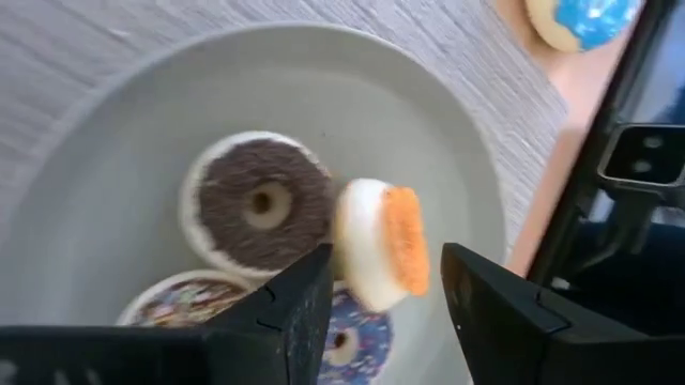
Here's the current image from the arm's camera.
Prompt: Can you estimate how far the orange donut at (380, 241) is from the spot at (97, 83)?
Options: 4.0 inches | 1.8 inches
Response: 4.0 inches

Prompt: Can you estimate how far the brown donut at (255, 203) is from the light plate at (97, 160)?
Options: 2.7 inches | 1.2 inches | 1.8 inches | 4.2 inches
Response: 1.8 inches

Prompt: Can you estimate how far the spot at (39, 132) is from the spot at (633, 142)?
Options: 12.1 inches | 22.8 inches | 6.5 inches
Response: 12.1 inches

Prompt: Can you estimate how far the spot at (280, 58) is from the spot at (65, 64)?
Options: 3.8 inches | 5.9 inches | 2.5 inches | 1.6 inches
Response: 2.5 inches

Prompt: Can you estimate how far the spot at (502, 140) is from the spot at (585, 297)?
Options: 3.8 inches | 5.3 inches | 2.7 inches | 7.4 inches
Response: 5.3 inches

